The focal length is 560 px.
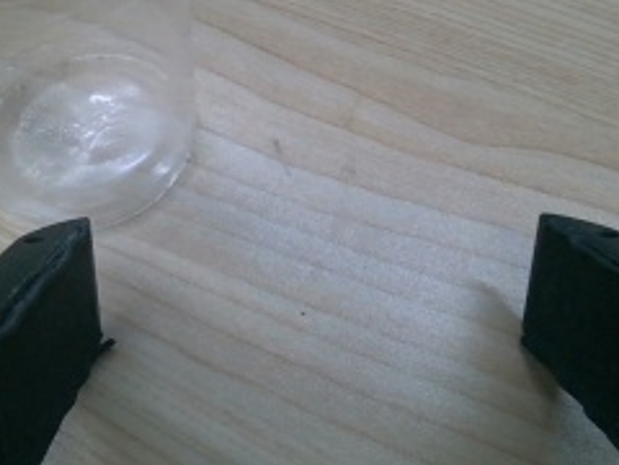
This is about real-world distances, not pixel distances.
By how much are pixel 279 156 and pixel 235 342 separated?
41 mm

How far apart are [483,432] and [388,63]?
0.083 m

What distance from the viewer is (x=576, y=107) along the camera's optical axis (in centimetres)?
13.2

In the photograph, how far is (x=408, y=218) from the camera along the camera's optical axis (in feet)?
0.379

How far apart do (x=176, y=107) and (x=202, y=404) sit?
0.178 feet

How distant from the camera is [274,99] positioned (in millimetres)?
127

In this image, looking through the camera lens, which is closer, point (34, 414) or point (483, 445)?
point (34, 414)

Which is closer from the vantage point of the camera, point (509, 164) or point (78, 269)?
point (78, 269)

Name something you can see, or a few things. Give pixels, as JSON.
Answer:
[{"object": "cup", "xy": [83, 140]}]

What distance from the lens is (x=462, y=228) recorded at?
0.379 ft

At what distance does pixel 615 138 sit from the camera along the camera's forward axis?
0.128m

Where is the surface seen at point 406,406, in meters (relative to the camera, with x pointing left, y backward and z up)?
(-0.016, -0.099, -0.030)

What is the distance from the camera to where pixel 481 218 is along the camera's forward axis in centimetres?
11.7

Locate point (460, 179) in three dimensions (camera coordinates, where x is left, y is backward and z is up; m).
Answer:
(-0.031, -0.121, 0.011)

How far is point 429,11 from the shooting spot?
0.143 metres

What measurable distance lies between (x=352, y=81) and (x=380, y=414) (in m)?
0.074

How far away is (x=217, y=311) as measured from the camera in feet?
0.341

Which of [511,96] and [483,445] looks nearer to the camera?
[483,445]
